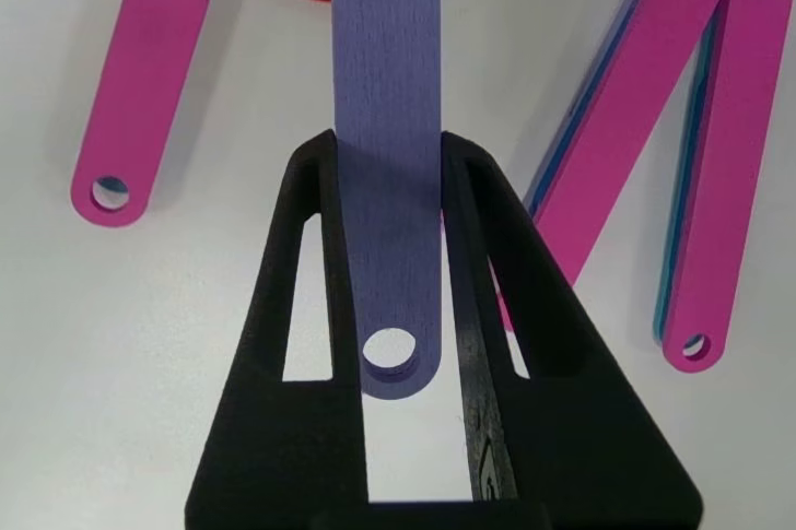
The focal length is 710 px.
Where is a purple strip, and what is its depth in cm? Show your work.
Pixel: (385, 70)
Edge pixels: (336, 141), (439, 141)
Apparent size = 439 − 336 = 103 px
Physical size ≈ 1.8 cm
Depth = focal length × physical size ÷ apparent size = 710 × 1.8 ÷ 103 = 12.4 cm
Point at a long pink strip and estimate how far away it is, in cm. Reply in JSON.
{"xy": [172, 4], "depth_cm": 17.2}
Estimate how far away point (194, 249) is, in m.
0.20
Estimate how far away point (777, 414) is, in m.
0.25
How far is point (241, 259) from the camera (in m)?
0.20
